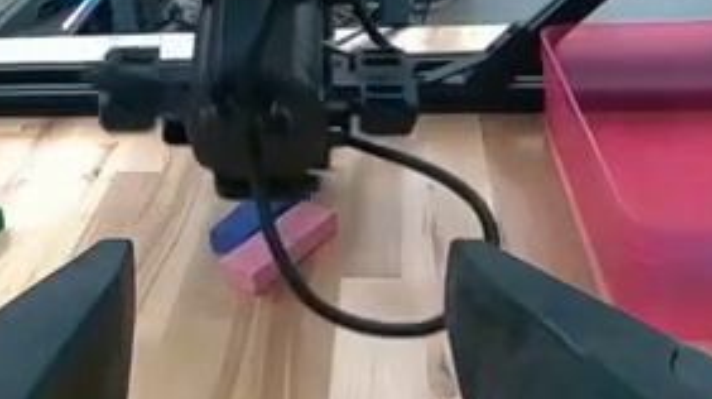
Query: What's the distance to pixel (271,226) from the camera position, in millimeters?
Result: It's roughly 397 mm from the lens.
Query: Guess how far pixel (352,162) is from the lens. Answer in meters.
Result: It's roughly 0.569 m from the lens.
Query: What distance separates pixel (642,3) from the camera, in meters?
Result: Roughly 2.902 m.
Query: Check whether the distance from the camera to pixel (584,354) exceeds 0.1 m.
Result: nope
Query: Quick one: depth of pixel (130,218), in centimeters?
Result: Estimated at 51.3 cm.
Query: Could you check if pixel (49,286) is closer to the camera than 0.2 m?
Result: yep
